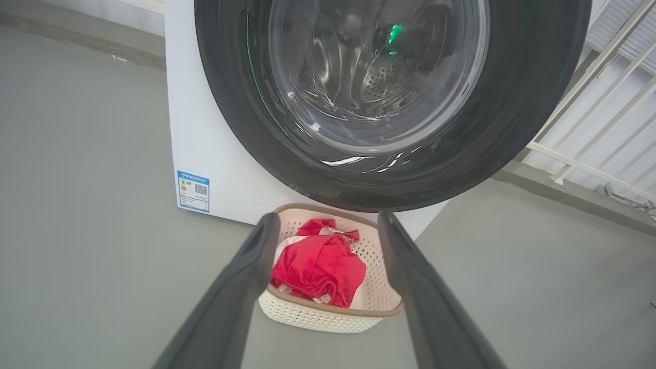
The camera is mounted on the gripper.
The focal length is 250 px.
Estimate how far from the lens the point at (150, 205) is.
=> roughly 0.549 m
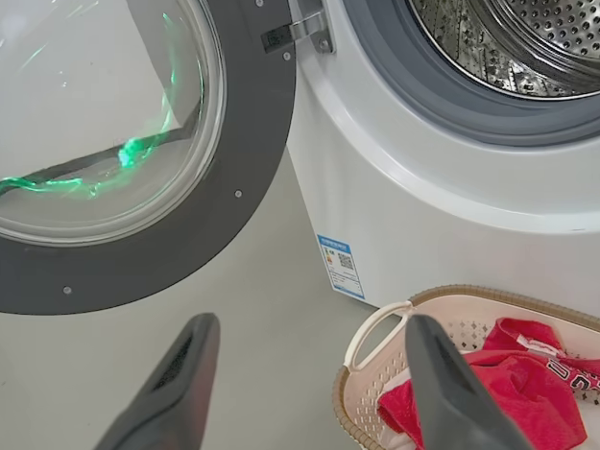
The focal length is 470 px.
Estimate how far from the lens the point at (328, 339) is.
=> roughly 0.728 m
